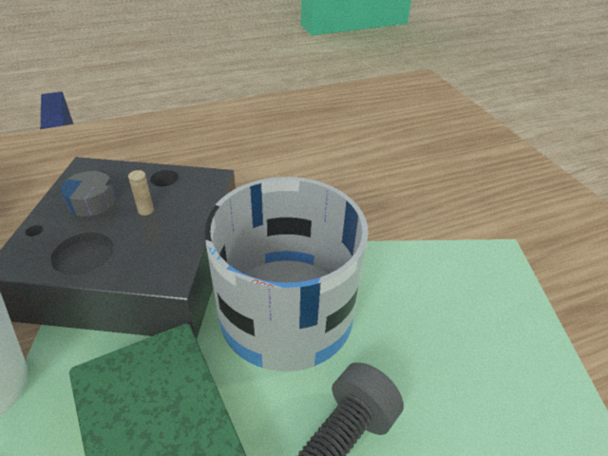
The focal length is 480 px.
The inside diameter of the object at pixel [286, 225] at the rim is 8.7 cm.
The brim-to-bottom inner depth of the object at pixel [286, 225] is 7.5 cm.
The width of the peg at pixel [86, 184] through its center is 3.3 cm.
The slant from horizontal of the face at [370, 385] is 3 deg.
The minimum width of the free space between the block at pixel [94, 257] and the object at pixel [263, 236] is 0.9 cm.
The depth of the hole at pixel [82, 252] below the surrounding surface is 0.6 cm.
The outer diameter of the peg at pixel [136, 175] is 1.1 cm.
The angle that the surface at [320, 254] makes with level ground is 90 deg.
